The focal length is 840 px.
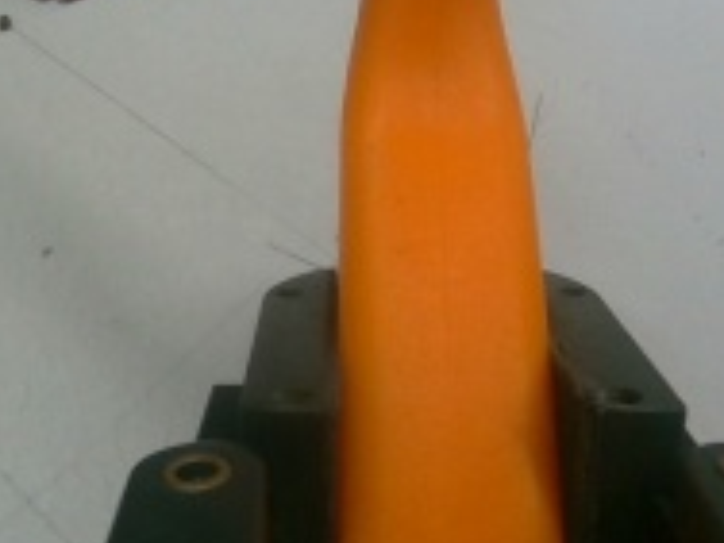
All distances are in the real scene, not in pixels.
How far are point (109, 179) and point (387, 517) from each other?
0.577 ft

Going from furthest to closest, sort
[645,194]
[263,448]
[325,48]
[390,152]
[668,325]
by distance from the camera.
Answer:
[325,48], [645,194], [668,325], [390,152], [263,448]

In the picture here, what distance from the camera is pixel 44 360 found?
20.1 centimetres

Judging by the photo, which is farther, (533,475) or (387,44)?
(387,44)

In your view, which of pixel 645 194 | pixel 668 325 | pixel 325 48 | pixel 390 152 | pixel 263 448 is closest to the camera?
pixel 263 448

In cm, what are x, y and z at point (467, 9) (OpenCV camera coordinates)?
(1.3, -3.3, 10.8)

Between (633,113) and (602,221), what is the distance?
0.042m

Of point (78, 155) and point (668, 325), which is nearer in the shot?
point (668, 325)

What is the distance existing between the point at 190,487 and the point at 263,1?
229mm

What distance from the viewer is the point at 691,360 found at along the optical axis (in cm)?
20.4

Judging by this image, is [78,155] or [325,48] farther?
[325,48]

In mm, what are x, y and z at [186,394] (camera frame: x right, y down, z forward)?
(-41, 29, 197)

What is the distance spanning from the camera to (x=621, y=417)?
75 mm

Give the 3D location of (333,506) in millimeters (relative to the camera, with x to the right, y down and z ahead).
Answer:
(-3, 22, 79)

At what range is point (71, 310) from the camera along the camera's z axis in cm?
20.9

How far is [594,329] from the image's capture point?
3.62 inches

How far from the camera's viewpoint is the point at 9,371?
0.199 m

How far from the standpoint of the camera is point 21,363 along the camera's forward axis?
0.200m

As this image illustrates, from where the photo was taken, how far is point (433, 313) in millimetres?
89

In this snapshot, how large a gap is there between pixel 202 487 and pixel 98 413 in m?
0.135

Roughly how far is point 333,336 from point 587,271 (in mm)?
139

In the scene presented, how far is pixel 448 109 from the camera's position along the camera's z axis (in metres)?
0.103
